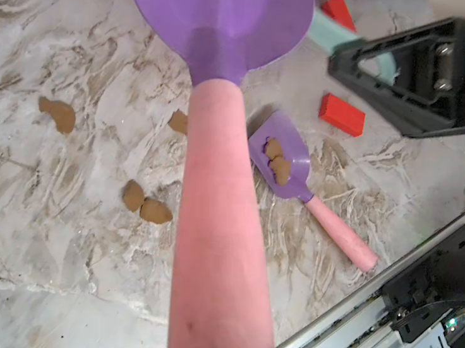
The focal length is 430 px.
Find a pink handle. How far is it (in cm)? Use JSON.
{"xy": [338, 229], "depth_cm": 48.9}
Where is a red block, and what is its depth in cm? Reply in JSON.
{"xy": [338, 111], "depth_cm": 53.7}
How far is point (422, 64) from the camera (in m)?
0.275
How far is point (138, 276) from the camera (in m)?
0.405
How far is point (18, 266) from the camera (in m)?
0.364
